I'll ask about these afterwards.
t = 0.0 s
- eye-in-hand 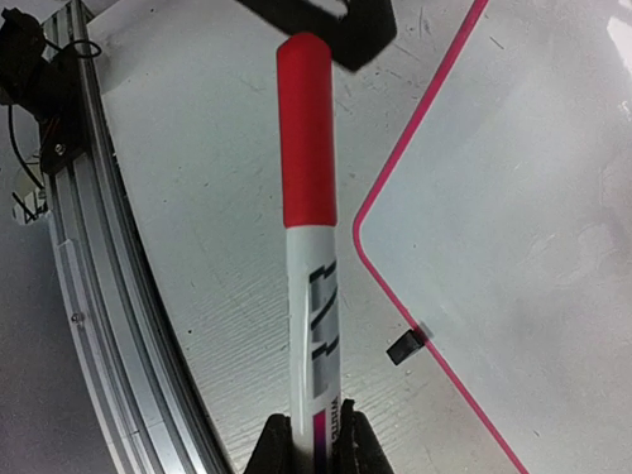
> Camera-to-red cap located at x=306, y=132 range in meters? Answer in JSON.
{"value_m": 0.082}
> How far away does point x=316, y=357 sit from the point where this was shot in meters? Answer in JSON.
{"value_m": 0.078}
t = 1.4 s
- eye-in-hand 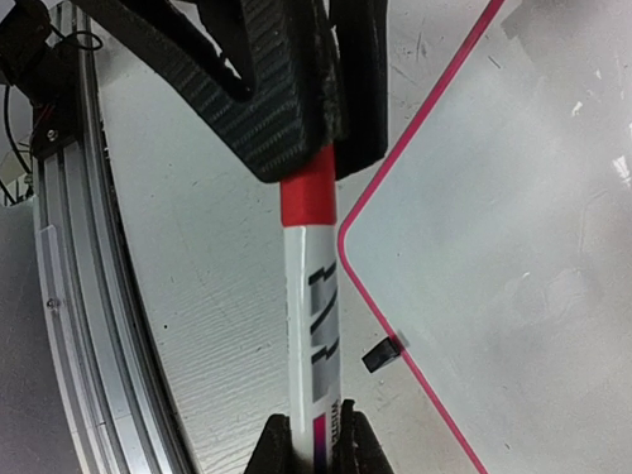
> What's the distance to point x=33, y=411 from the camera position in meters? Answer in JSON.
{"value_m": 0.330}
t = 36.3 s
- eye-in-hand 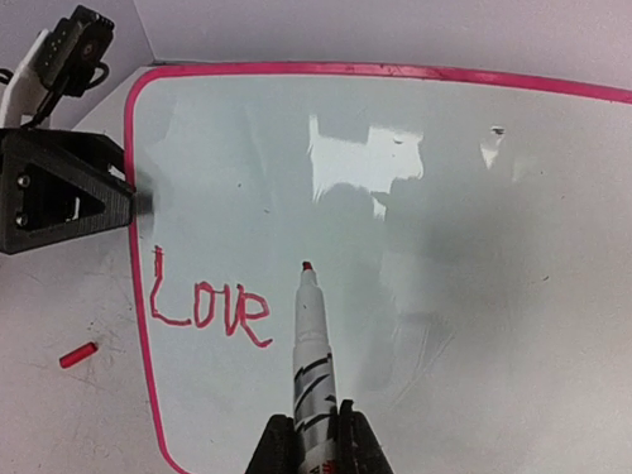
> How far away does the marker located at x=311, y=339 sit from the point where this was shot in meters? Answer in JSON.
{"value_m": 0.111}
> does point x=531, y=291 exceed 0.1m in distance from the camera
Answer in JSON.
{"value": true}
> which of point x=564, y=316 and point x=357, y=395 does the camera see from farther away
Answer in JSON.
{"value": "point x=357, y=395"}
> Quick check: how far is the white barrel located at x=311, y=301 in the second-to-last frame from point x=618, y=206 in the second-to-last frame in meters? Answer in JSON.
{"value_m": 0.154}
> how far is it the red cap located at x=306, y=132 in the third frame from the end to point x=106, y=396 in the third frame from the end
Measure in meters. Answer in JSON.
{"value_m": 0.365}
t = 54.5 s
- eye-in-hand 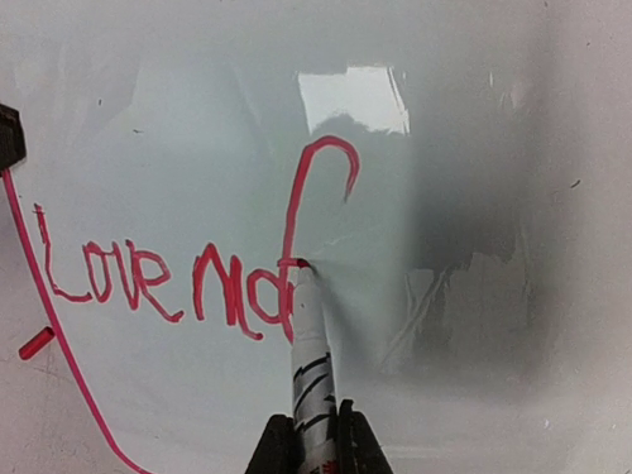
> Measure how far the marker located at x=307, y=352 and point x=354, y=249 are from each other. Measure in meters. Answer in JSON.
{"value_m": 0.037}
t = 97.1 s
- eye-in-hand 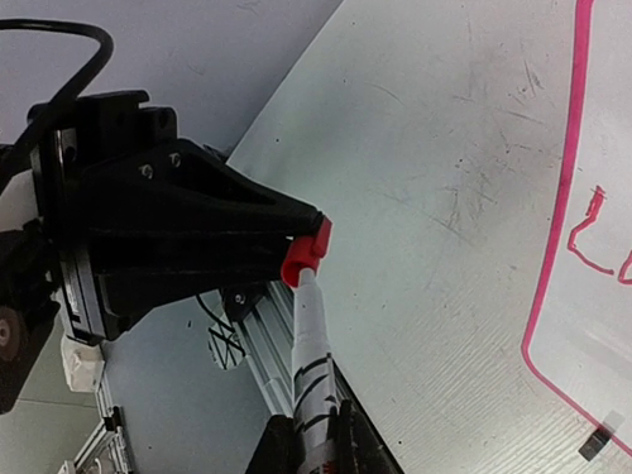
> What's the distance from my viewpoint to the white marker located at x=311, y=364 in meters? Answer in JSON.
{"value_m": 0.100}
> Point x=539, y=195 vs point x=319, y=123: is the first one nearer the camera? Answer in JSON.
{"value": true}
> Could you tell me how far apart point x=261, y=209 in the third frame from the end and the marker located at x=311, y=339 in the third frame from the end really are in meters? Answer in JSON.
{"value_m": 0.109}
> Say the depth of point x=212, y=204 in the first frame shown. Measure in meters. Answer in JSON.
{"value_m": 0.387}
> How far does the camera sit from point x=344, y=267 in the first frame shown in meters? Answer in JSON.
{"value_m": 0.340}
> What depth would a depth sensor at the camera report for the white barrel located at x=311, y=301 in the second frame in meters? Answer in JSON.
{"value_m": 0.079}
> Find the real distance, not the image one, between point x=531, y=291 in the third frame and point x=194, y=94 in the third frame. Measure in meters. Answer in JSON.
{"value_m": 0.187}
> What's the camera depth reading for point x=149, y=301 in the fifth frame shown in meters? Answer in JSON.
{"value_m": 0.153}
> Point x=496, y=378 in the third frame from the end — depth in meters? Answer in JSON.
{"value_m": 0.198}
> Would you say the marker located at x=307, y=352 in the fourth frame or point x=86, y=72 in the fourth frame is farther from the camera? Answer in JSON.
{"value": "point x=86, y=72 in the fourth frame"}
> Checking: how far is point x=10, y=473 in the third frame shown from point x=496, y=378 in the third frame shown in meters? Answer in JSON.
{"value_m": 0.437}
